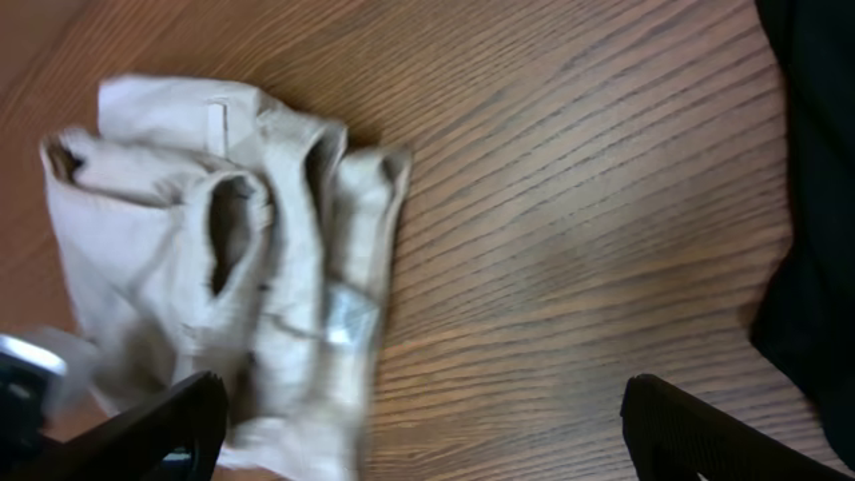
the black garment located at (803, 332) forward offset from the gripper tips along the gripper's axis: 8.6 centimeters
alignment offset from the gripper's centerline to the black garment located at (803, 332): 16.9 centimeters to the right / 4.6 centimeters down
